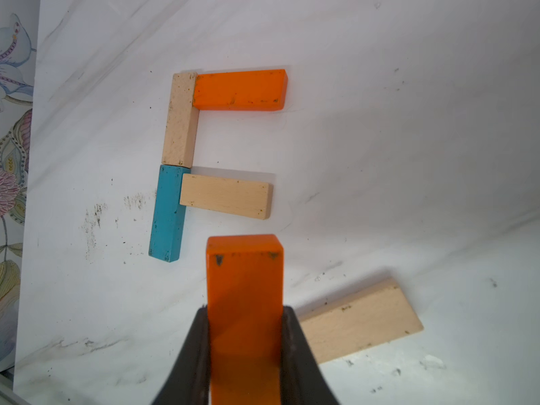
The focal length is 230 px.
How far is the point at (106, 357) from me, looking through this camera? A rough figure will do. Answer in a sentence. -> The point at (106, 357) appears at a camera distance of 25 centimeters.
What's the depth of the orange bar at (240, 90) in this frame? A rough figure will do. Answer in a sentence. -> In camera coordinates, the orange bar at (240, 90) has a depth of 20 centimeters.
How far are the loose pale block at (360, 321) and the teal bar at (168, 213) from each other? A rough figure will do. Answer in a sentence. -> The loose pale block at (360, 321) and the teal bar at (168, 213) sit about 18 centimeters from each other.
Checking: how far is the loose pale block at (360, 321) from my camera right now? A rough figure will do. Answer in a sentence. -> From the viewpoint of this photo, the loose pale block at (360, 321) is 17 centimeters away.
does the point at (95, 125) sit closer to the lens than the pale bar at (225, 196) does
Yes or no? -> No.
